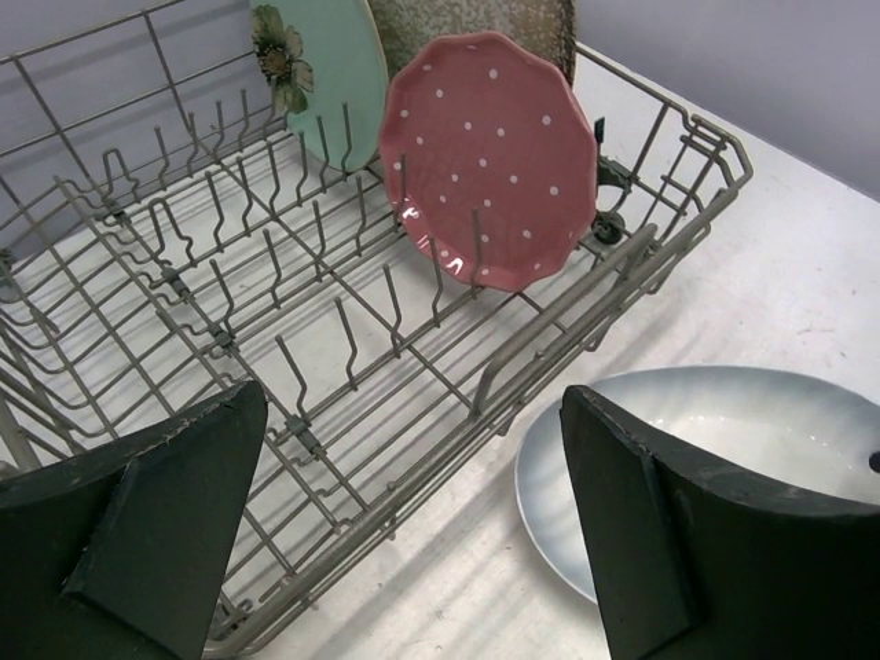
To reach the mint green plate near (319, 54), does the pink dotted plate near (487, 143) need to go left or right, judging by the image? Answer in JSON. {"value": "left"}
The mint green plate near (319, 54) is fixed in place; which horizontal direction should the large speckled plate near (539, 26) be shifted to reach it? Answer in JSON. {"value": "left"}
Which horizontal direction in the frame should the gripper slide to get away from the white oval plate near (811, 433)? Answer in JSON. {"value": "left"}
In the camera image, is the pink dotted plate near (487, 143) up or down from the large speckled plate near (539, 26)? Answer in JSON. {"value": "down"}
